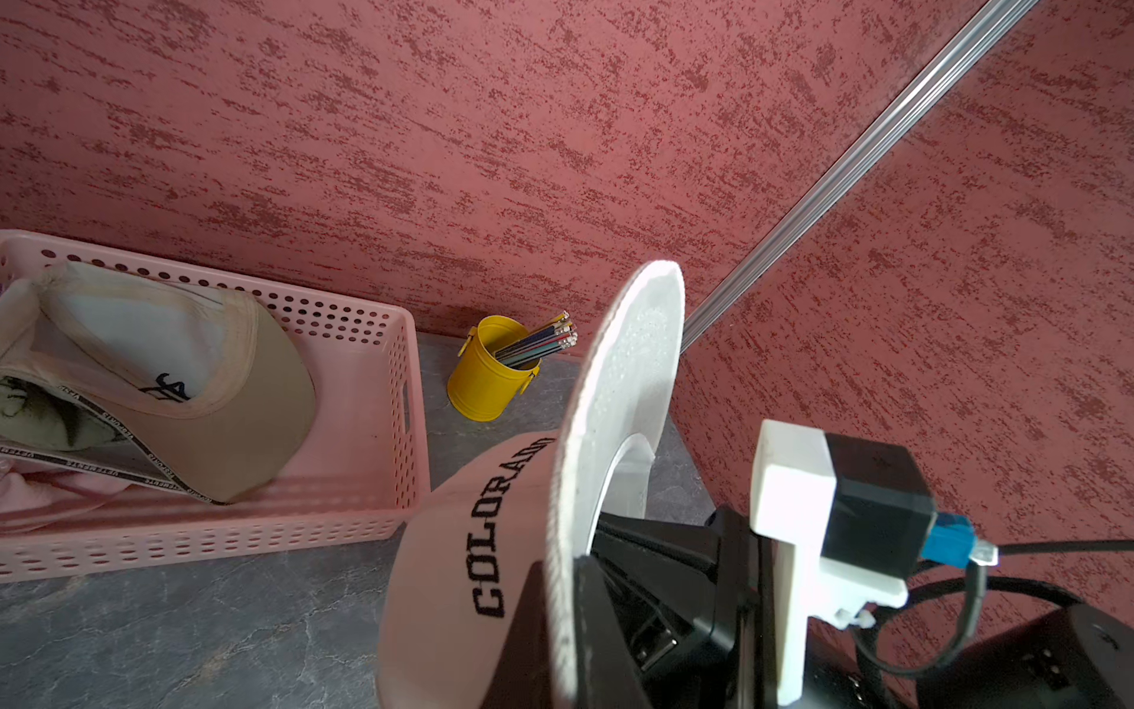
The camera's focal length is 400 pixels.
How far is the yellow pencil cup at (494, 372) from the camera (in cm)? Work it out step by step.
Actual span ~ 9.6 cm
Endpoints: (464, 346), (520, 393)
Apparent span = sqrt((520 - 464)**2 + (393 - 346)**2) = 73 px
Distance = focal length * actual span / apparent span = 400 * 9.6 / 73 = 52.6 cm
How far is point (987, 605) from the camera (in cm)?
50.0
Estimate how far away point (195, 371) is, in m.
0.381
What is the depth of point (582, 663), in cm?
6.4
